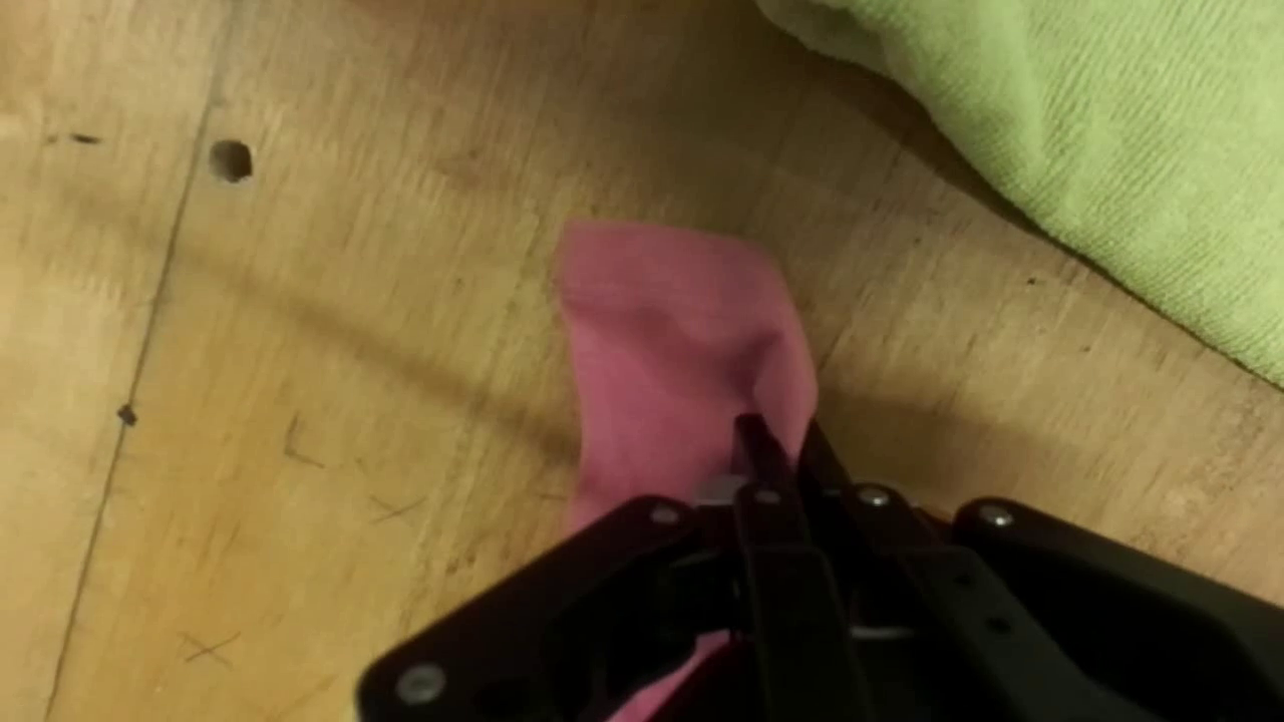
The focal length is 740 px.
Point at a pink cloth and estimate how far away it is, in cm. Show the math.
Pixel: (666, 352)
Endpoints: (575, 375), (810, 364)
Apparent span = √((810 − 575)² + (375 − 364)²) = 235 px
True span ≈ 5.4 cm
Depth = focal length × true span / apparent span = 740 × 5.4 / 235 = 17.0 cm
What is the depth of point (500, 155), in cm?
16.3
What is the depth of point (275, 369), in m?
0.177
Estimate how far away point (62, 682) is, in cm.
20.0
